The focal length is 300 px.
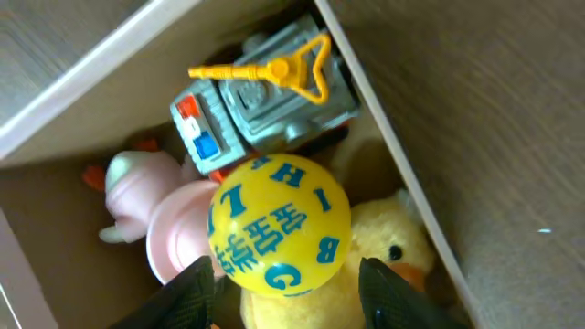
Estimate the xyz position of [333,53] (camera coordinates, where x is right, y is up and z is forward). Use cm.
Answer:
(1.6, 4.2, 11.3)

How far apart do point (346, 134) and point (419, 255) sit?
76mm

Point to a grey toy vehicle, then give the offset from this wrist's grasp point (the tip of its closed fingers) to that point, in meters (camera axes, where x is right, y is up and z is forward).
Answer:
(266, 101), offset (-0.009, 0.060, 0.027)

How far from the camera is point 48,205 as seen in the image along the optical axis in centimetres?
16.9

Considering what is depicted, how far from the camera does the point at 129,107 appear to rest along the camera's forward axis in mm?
154

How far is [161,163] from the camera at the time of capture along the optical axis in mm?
187

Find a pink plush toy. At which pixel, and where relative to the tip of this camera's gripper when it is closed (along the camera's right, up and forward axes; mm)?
(151,196), offset (-83, 15, 82)

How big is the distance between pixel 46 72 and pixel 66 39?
3.6 cm

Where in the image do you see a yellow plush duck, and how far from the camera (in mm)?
(393, 241), 141 mm

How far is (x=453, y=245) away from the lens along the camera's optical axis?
17.4cm

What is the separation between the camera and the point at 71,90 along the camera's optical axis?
0.395 ft

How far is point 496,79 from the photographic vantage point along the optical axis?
0.524 feet

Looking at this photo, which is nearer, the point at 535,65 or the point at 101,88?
the point at 101,88

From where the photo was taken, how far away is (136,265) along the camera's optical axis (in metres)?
0.202

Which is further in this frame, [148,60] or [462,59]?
[462,59]

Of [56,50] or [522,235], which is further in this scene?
[56,50]

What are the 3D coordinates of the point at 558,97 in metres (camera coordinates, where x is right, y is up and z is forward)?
(0.140, 0.035, 0.153)

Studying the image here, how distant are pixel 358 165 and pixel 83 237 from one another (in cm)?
17.2

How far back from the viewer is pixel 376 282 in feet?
0.266

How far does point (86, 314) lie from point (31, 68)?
0.220m
